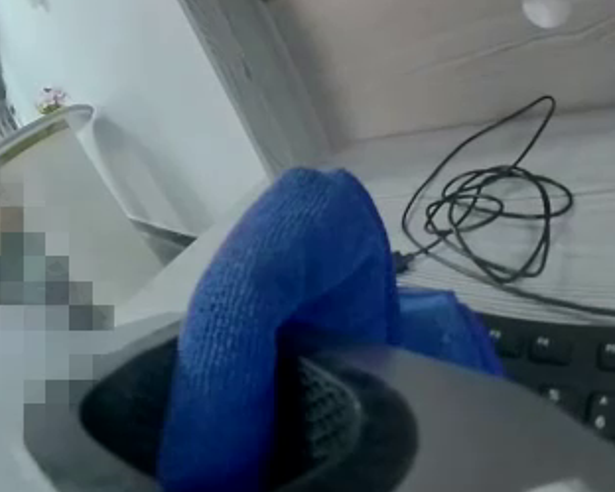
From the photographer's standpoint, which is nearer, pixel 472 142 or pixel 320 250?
pixel 320 250

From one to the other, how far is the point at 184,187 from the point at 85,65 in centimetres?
63.7

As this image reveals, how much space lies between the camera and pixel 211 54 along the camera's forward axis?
263 millimetres

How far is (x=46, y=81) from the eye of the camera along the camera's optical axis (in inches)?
44.12

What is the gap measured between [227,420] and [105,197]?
106.7cm

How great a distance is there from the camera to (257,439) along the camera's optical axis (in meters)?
0.080

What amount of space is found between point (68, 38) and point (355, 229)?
4.394 ft

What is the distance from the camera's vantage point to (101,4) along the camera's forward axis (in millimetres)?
504

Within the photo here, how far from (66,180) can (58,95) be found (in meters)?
0.472

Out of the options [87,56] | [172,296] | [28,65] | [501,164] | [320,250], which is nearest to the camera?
[320,250]

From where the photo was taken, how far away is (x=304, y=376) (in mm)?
86

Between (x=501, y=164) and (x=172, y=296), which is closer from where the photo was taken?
(x=501, y=164)

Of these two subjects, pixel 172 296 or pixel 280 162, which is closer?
pixel 172 296

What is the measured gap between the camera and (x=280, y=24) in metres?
0.330

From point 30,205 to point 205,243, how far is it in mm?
778

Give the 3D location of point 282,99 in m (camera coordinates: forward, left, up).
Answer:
(0.353, 0.026, 0.188)

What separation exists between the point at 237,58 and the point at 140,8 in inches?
18.22

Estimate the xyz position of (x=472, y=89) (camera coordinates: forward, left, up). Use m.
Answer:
(0.299, -0.195, 0.162)

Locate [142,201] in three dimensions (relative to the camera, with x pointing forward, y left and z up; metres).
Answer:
(1.343, 0.825, 0.198)

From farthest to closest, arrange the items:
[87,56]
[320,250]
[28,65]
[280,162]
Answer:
[28,65], [87,56], [280,162], [320,250]

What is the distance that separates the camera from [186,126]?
69.9 centimetres

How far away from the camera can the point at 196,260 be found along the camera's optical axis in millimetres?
329

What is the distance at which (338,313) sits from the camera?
0.111 meters
